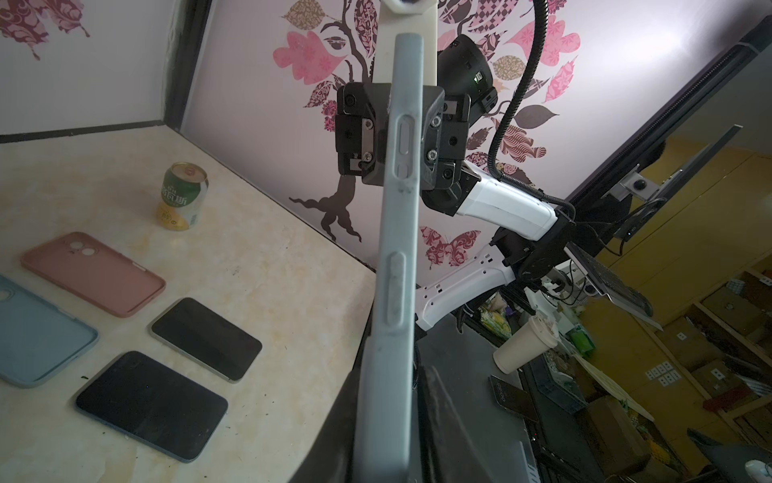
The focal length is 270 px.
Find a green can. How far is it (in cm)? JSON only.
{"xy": [186, 183], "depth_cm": 47.5}
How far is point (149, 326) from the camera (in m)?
0.393
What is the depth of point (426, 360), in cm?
67.3
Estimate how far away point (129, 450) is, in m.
0.302
